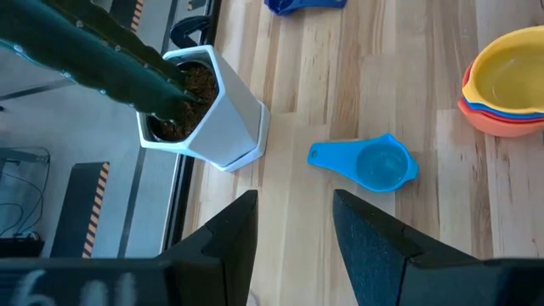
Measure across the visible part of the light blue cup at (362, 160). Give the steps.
Physical span ≈ 5.6 cm
Edges: (360, 140), (366, 188)
Apparent span = √((366 - 360)² + (188 - 140)²) = 48 px
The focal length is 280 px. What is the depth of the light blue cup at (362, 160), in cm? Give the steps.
Distance = focal length · physical span / apparent span = 280 · 5.6 / 48 = 32.7 cm
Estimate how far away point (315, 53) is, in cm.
41.7
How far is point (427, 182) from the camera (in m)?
0.31
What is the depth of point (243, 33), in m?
0.50
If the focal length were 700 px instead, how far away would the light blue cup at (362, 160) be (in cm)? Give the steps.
Distance = focal length · physical span / apparent span = 700 · 5.6 / 48 = 81.7 cm
